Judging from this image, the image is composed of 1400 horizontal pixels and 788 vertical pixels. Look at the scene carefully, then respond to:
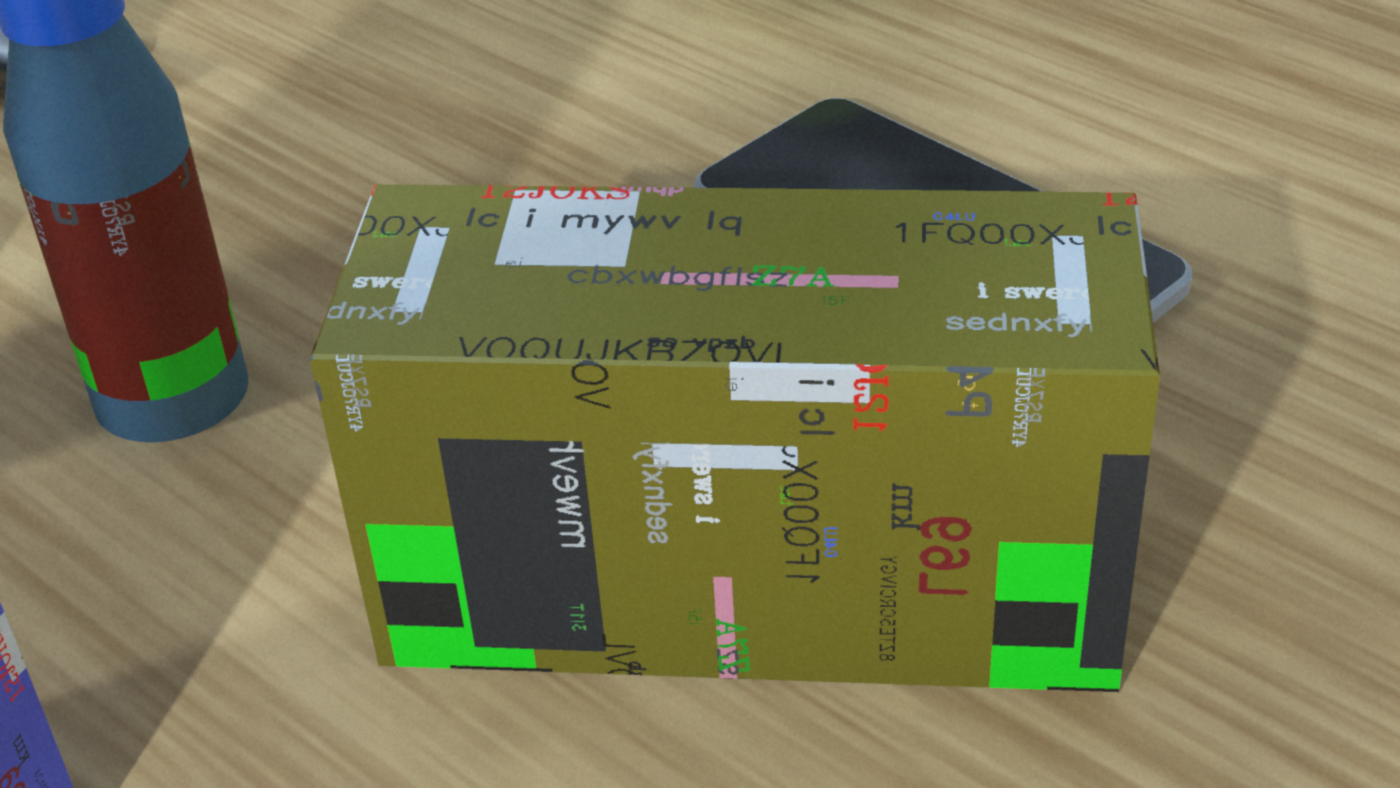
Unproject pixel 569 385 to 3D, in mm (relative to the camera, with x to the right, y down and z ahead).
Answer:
(-27, -2, 418)

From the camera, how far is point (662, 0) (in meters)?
0.723

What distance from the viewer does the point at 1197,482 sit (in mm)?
517

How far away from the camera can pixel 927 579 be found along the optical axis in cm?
44.5

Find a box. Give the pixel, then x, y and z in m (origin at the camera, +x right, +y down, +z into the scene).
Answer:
(745,431), at (0.010, 0.008, 0.422)

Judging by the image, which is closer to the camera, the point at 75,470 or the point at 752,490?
the point at 752,490

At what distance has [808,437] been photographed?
421 mm

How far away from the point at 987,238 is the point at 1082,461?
5.5 centimetres

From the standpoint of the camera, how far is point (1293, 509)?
0.508 metres

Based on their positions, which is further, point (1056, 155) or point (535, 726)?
point (1056, 155)

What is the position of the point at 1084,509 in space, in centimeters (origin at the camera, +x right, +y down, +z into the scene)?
(8.2, 2.5, 42.8)

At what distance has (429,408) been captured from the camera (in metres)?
0.426

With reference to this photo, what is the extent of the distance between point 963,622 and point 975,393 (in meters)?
0.068

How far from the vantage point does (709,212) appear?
0.452 meters

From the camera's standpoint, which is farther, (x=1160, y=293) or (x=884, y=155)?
(x=884, y=155)

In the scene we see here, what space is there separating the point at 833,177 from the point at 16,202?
26.2cm

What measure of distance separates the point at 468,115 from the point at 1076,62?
20.6cm

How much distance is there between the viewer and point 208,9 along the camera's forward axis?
734mm
